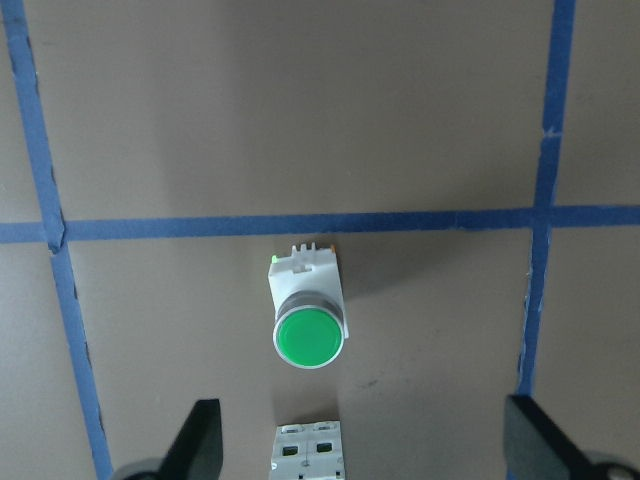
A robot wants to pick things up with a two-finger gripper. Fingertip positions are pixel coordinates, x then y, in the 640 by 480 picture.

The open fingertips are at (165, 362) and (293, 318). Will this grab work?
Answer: No

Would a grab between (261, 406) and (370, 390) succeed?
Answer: No

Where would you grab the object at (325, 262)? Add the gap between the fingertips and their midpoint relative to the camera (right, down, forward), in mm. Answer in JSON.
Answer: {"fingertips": [[251, 308], [368, 288]], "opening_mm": 52, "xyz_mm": [-7, 27, 202]}

